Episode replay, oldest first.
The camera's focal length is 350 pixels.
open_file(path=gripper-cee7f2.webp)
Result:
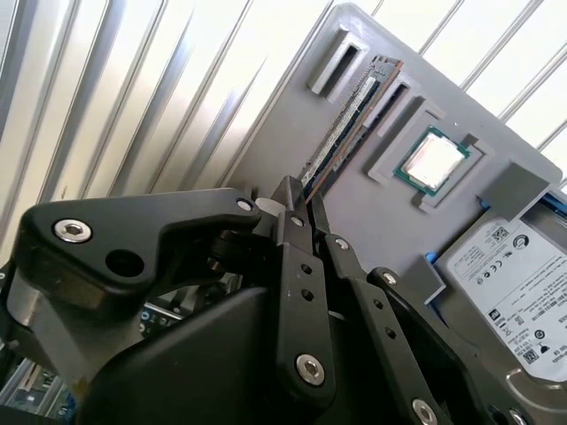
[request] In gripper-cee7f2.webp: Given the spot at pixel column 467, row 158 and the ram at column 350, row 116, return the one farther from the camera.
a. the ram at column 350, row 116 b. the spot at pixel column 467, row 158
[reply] b. the spot at pixel column 467, row 158
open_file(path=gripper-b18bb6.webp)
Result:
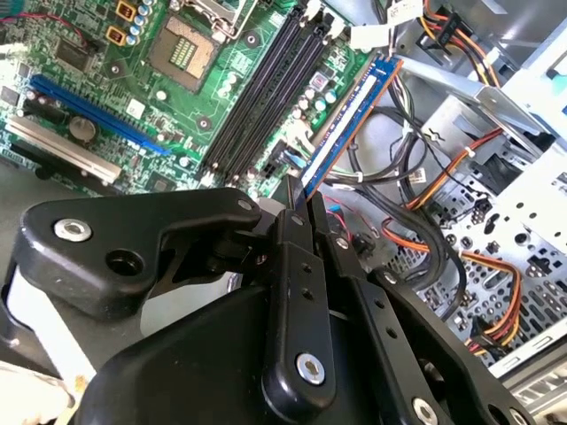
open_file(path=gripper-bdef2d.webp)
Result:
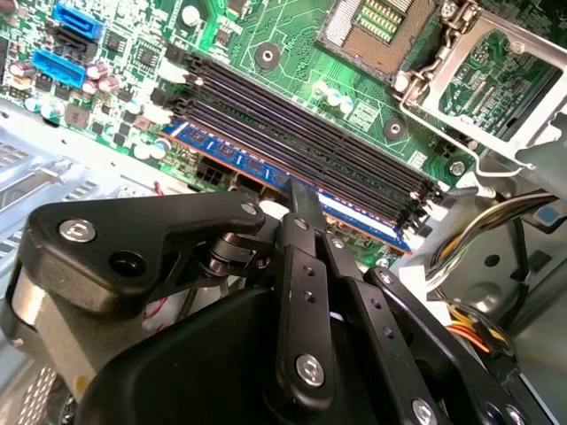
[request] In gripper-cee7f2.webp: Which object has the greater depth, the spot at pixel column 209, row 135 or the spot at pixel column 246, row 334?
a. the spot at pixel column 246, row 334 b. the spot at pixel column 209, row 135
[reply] b. the spot at pixel column 209, row 135
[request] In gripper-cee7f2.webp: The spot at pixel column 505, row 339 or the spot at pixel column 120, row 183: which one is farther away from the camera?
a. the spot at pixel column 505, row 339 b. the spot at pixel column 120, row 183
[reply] b. the spot at pixel column 120, row 183
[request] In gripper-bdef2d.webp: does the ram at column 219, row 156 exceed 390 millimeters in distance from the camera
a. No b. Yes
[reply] a. No
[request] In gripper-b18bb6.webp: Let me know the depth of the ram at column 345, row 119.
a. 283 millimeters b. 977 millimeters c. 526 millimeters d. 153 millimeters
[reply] d. 153 millimeters
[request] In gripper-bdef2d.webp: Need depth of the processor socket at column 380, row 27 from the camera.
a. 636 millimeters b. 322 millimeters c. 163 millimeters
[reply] c. 163 millimeters
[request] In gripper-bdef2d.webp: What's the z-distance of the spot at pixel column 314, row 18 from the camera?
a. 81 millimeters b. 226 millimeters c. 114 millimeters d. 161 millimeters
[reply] d. 161 millimeters
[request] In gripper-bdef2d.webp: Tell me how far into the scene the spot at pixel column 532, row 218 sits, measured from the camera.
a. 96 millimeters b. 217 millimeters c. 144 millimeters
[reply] b. 217 millimeters
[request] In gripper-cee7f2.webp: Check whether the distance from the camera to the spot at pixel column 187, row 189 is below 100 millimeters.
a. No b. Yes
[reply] a. No
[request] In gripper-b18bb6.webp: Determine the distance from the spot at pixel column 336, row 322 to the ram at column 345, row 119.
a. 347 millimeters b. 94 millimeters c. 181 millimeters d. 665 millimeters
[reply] b. 94 millimeters
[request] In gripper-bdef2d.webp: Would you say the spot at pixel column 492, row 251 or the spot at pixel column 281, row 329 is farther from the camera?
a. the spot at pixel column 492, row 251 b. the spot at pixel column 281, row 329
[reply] a. the spot at pixel column 492, row 251
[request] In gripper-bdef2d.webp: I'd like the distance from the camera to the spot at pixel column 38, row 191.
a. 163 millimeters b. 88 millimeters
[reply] a. 163 millimeters
